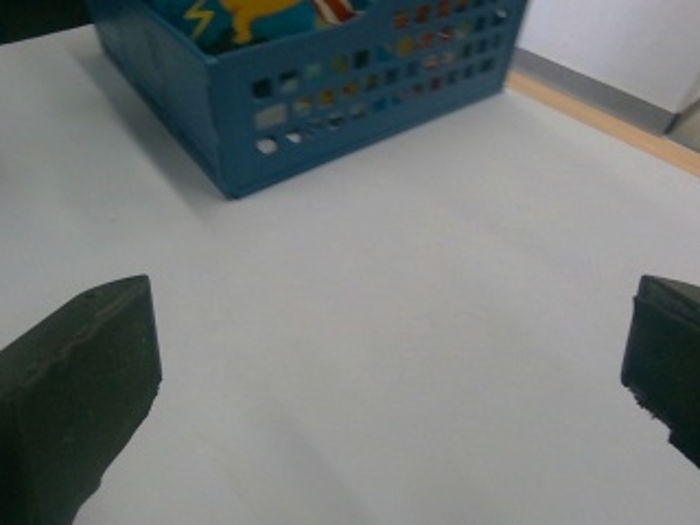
- quick q: point 313,368 farther from cam than point 309,213? (Y/N)
- N.
- Depth reading at point 661,232?
- 0.296 m.
- How far is point 51,272 from me, looking through this camera?
- 0.254 m.
- Would you say point 412,127 or point 300,38 is farther from the camera?
- Point 412,127.
- Distance between point 661,232 and point 309,213 please
- 0.220 m.
